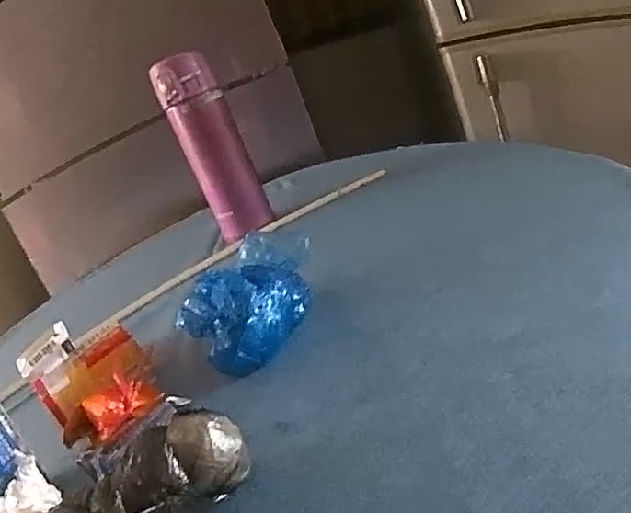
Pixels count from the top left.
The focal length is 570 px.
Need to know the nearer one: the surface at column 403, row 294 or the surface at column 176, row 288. surface at column 403, row 294
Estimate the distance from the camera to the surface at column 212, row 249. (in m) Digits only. 0.661
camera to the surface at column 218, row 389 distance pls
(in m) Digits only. 0.361
